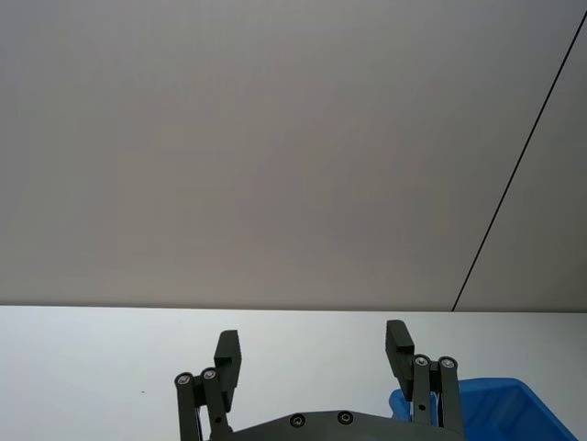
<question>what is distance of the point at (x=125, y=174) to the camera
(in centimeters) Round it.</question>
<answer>The z-distance from the camera to the point at (x=125, y=174) is 43 centimeters.</answer>
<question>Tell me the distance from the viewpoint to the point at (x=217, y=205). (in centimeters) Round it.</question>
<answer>Looking through the camera, the point at (x=217, y=205) is about 47 centimeters away.</answer>
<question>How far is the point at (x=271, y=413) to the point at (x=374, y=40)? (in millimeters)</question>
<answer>The real-world distance between the point at (x=271, y=413) and the point at (x=374, y=40) is approximately 440 millimeters.</answer>
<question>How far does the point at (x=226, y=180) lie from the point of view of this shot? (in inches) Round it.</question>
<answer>Looking through the camera, the point at (x=226, y=180) is about 18 inches away.</answer>
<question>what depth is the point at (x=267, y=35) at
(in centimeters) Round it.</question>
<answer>The estimated depth of the point at (x=267, y=35) from the camera is 40 centimeters.</answer>
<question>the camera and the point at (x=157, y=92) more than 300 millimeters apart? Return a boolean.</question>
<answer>true</answer>
